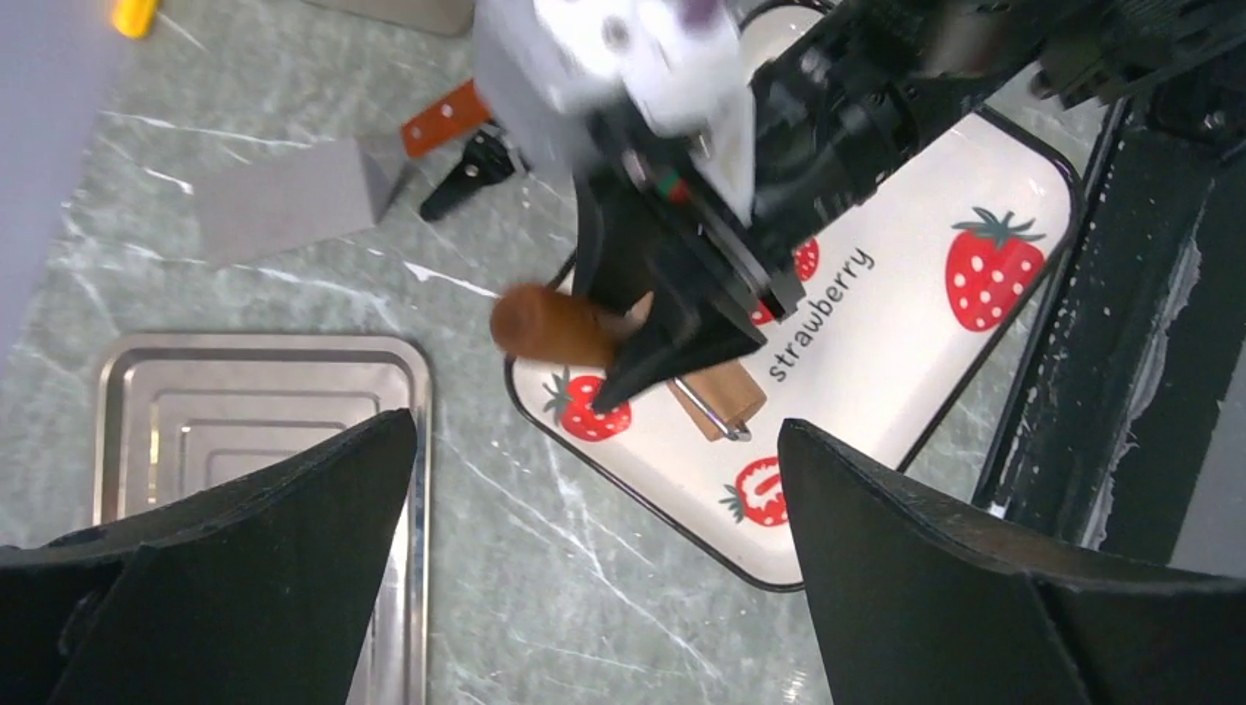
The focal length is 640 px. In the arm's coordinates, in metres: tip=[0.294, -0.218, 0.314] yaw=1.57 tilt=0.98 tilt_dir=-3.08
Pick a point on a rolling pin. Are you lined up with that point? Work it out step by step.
Rolling pin: pixel (551, 329)
Spot straight below the gripper: (648, 419)
Error right in the image ≈ -0.022 m
Error up in the image ≈ 0.031 m
Image right, in the arm's axes = (cos(yaw), sin(yaw)) = (cos(1.57), sin(1.57)) = (0.001, 1.000)
Image up, in the arm's axes = (-sin(yaw), cos(yaw)) = (-1.000, 0.001)
Move = error right × image right + error up × image up = -0.022 × (0.001, 1.000) + 0.031 × (-1.000, 0.001) = (-0.031, -0.022) m
Goal = tip + move = (0.294, -0.218) + (-0.031, -0.022) = (0.263, -0.240) m
Length of the move = √((-0.031)² + (-0.022)²) = 0.038 m
Lined up (within 0.02 m)? 0.038 ≥ 0.02, so no
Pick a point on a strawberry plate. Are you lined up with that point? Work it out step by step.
Strawberry plate: pixel (923, 268)
Spot straight below the gripper: (648, 419)
Error right in the image ≈ 0.189 m
Error up in the image ≈ 0.105 m
Image right, in the arm's axes = (cos(yaw), sin(yaw)) = (cos(1.57), sin(1.57)) = (0.001, 1.000)
Image up, in the arm's axes = (-sin(yaw), cos(yaw)) = (-1.000, 0.001)
Move = error right × image right + error up × image up = 0.189 × (0.001, 1.000) + 0.105 × (-1.000, 0.001) = (-0.105, 0.189) m
Goal = tip + move = (0.294, -0.218) + (-0.105, 0.189) = (0.189, -0.029) m
Length of the move = √((-0.105)² + 0.189²) = 0.216 m
Lined up (within 0.02 m)? 0.216 ≥ 0.02, so no
